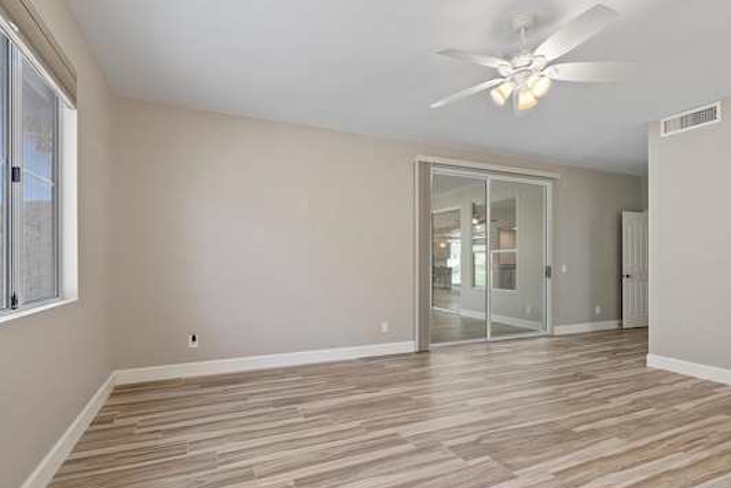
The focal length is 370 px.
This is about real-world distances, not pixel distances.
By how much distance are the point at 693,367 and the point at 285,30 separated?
16.2 ft

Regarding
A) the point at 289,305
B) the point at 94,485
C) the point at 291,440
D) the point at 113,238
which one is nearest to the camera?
the point at 94,485

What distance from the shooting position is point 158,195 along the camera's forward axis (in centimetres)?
369

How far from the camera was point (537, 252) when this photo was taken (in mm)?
6029

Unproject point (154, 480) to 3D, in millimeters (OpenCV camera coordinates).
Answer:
(-1127, 1263, 1965)

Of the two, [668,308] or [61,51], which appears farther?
[668,308]

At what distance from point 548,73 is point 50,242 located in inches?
130

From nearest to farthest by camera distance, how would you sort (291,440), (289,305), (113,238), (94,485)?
1. (94,485)
2. (291,440)
3. (113,238)
4. (289,305)

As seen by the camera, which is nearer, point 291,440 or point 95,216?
point 291,440

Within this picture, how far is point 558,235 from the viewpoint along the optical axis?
6008mm

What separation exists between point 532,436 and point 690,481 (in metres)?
0.79

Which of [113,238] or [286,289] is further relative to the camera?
[286,289]

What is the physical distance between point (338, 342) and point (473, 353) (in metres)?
1.73

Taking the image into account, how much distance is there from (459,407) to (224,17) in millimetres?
3261

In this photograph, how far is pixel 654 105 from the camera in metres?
3.77

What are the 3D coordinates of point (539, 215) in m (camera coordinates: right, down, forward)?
(2.79, -0.46, 6.03)

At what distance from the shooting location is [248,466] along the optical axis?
2104 millimetres

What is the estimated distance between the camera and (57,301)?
2.21 m

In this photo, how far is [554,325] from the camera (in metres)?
5.90

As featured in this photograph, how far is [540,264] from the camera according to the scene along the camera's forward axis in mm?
5983

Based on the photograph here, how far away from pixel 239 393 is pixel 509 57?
3439mm

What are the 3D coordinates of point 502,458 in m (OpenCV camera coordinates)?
(0.81, 1.27, 2.20)

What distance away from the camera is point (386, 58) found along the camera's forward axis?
2860 mm
